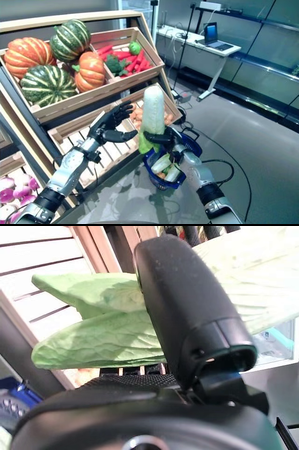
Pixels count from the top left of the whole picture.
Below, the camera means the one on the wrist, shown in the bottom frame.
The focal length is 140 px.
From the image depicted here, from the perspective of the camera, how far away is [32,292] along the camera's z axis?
44.4 centimetres

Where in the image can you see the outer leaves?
[98, 343]
